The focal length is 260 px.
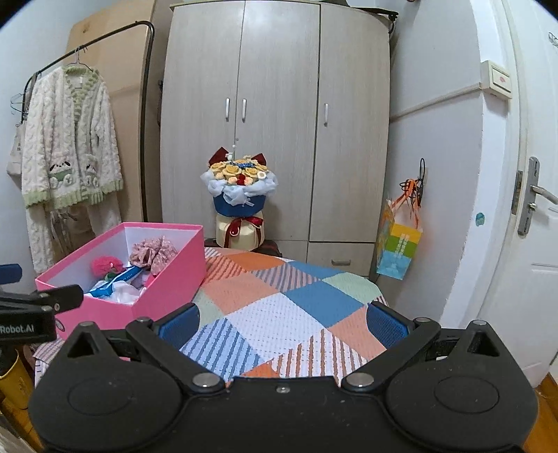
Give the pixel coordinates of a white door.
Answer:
(534, 209)

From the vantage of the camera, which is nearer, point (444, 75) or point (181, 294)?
point (181, 294)

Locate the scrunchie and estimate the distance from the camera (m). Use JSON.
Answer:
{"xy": [153, 254], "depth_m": 0.453}

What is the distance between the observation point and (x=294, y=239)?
123.5cm

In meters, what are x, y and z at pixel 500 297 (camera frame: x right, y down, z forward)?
(0.668, 0.157, 0.573)

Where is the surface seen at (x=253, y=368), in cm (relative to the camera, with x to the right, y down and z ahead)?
(-3.9, 16.3, 31.7)

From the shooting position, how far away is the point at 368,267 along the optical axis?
1.326 metres

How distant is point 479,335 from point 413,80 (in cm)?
116.8

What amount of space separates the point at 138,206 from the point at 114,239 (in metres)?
0.880

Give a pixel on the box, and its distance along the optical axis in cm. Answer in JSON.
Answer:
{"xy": [167, 279], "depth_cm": 34.1}

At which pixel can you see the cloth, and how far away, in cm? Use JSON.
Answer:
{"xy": [279, 307], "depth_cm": 45.3}

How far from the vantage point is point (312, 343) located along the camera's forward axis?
37.1cm

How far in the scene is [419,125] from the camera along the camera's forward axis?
2.733 feet

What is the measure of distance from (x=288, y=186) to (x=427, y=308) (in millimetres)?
763

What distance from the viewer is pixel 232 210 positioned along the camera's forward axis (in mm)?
914

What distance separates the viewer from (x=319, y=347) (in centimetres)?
36.3

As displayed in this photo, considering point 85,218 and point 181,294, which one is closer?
point 181,294

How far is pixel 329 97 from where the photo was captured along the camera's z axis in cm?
100.4

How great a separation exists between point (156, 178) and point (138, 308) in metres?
1.275

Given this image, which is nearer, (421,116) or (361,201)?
(421,116)

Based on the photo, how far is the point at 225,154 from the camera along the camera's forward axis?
37.11 inches
